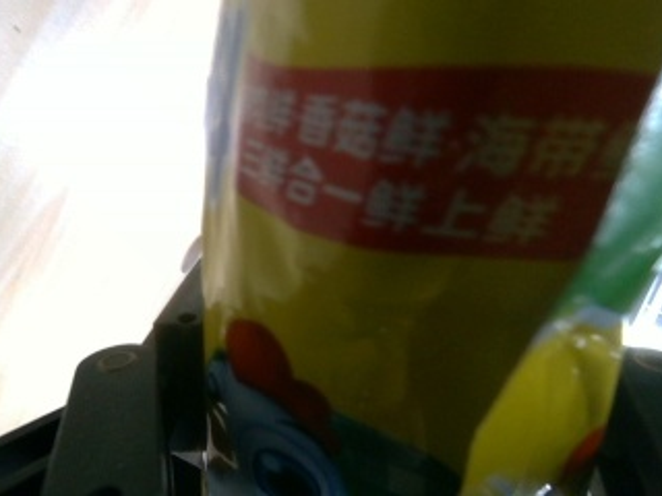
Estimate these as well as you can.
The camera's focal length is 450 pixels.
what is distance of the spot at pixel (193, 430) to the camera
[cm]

8.2 cm

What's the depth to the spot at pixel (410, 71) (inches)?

1.7 in

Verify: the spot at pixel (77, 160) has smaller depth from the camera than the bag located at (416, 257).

Nope

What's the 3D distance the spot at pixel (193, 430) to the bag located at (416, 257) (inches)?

2.2 in

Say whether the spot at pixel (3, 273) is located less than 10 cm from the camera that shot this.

Nope

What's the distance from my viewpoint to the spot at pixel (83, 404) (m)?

0.064 m

